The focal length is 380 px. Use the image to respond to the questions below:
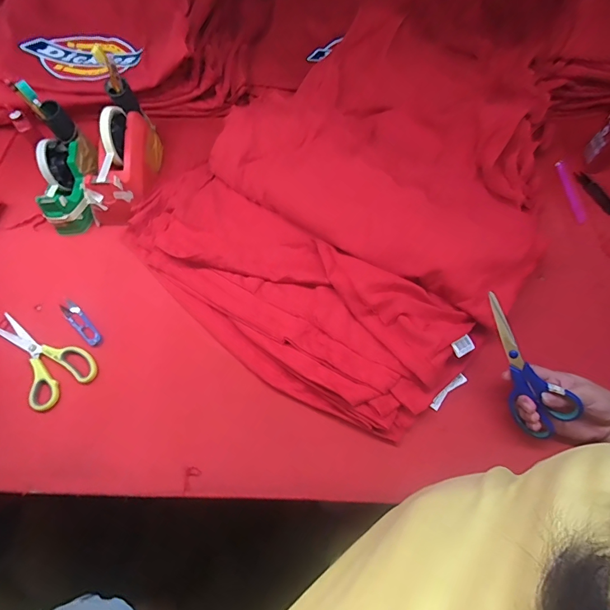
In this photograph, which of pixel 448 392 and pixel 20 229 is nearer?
pixel 448 392

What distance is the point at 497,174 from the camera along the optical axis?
1.989ft

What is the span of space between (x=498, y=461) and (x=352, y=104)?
632 mm

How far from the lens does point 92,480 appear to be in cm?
47.1

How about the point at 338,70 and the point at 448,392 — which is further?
the point at 338,70

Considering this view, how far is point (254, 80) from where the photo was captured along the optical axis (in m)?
0.771

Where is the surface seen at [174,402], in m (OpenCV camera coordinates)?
(-0.180, 0.135, 0.520)

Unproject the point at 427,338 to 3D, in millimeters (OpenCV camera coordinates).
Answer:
(162, 44, 496)

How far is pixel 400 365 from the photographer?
50.0 cm

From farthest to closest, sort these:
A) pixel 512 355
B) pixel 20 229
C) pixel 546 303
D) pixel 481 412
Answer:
pixel 20 229
pixel 546 303
pixel 481 412
pixel 512 355

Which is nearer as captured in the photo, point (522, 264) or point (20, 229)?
point (522, 264)

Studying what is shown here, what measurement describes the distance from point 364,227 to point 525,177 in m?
0.282

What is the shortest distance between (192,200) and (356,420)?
0.441m

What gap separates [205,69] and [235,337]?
0.501 metres

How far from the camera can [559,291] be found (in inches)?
22.84

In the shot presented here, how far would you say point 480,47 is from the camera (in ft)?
2.375

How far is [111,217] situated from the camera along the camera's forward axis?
62.6cm

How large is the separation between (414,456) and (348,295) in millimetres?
230

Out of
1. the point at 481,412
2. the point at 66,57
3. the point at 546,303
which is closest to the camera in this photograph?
the point at 481,412

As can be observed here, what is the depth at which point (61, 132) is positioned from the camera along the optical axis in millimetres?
635

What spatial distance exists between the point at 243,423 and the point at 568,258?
55.5cm

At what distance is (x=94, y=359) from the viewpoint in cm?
54.7

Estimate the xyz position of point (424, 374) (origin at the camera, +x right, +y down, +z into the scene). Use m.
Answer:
(0.152, 0.088, 0.476)
